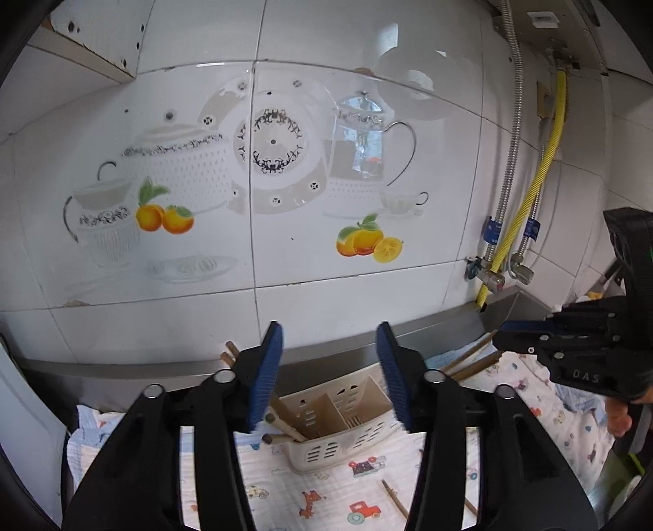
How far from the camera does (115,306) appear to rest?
22.4 centimetres

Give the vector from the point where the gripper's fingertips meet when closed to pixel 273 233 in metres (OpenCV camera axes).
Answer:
(-0.060, -0.068, 0.137)

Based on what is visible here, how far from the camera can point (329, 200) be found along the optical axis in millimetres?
273

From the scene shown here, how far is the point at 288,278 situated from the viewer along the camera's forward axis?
0.980 feet

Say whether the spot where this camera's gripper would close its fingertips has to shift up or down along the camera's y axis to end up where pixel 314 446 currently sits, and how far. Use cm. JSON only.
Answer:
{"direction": "down", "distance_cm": 15.5}

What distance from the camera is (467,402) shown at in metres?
0.069

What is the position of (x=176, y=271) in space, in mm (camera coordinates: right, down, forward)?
(-169, 8, 242)

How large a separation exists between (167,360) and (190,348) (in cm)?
4.8

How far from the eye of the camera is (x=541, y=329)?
13.9 cm

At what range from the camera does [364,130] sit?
0.249 metres

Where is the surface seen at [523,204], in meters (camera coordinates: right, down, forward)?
(0.352, -0.107, 0.346)

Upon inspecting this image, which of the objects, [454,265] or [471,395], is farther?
[454,265]

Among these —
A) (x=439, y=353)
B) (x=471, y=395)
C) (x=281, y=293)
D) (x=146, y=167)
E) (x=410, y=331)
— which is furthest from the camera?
(x=439, y=353)

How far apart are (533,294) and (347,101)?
0.648 metres

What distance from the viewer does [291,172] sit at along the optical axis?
0.244m

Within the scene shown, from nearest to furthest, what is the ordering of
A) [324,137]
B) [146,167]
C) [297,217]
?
[146,167], [324,137], [297,217]

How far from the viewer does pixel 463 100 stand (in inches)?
10.55

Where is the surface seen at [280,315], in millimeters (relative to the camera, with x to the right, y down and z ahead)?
(-64, 67, 319)

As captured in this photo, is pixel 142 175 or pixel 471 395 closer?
pixel 471 395

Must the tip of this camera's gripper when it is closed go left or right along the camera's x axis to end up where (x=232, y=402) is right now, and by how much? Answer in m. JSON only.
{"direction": "left", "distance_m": 0.034}

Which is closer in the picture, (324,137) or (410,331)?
(324,137)

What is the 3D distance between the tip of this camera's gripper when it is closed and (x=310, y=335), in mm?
235

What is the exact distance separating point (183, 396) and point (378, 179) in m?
0.280

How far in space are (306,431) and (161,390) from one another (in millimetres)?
248

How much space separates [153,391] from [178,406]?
1.1 cm

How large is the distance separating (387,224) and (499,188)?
0.256 meters

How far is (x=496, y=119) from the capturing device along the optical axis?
11.88 inches
